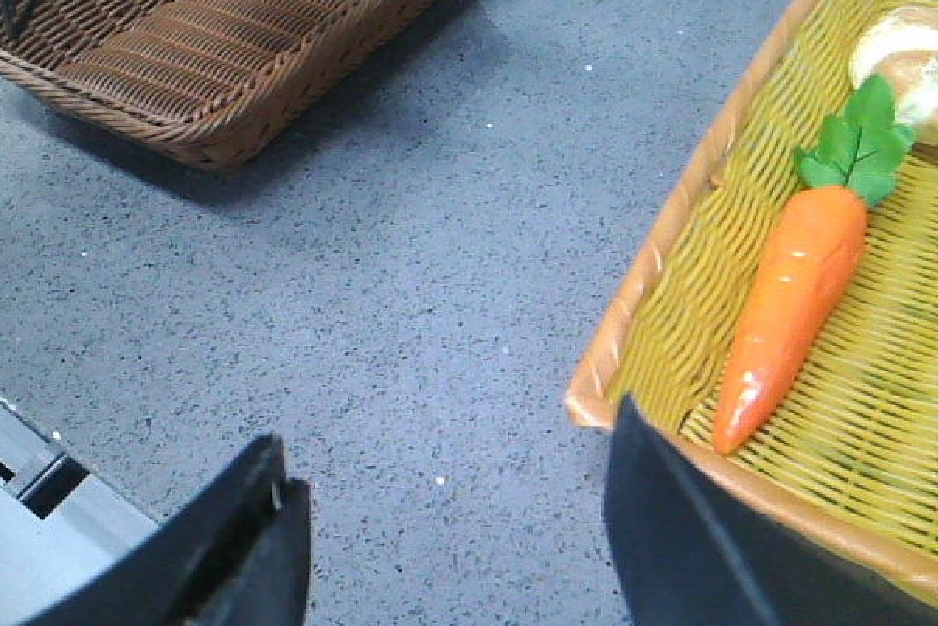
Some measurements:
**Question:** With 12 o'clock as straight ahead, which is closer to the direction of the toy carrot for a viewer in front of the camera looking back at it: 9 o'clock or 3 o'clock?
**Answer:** 9 o'clock

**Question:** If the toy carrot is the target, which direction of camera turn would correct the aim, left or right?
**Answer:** right

